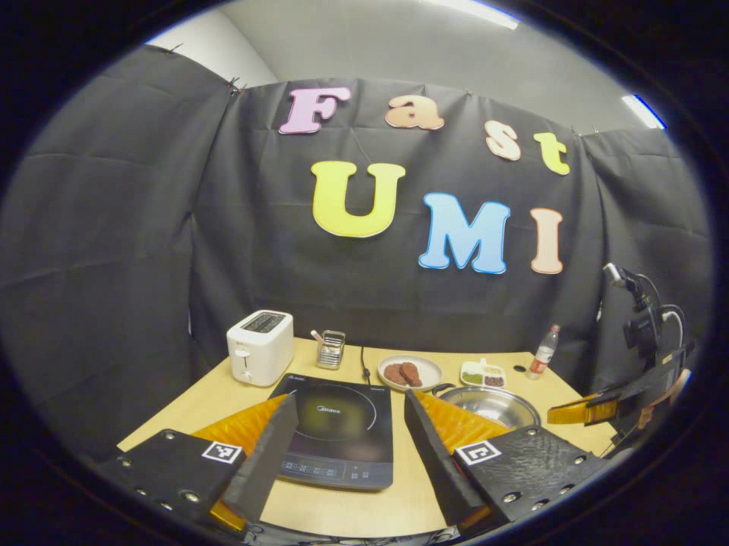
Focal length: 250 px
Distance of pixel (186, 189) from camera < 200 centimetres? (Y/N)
Y.
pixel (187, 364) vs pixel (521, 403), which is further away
Pixel (187, 364).
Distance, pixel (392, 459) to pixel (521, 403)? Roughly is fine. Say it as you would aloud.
Forty centimetres.
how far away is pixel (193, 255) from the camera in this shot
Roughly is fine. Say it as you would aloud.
Eighty-five centimetres.
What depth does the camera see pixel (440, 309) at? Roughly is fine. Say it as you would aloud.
Ninety-three centimetres.
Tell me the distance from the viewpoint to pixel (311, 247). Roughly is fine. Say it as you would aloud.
Ninety-one centimetres.
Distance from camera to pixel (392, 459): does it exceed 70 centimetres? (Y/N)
N.
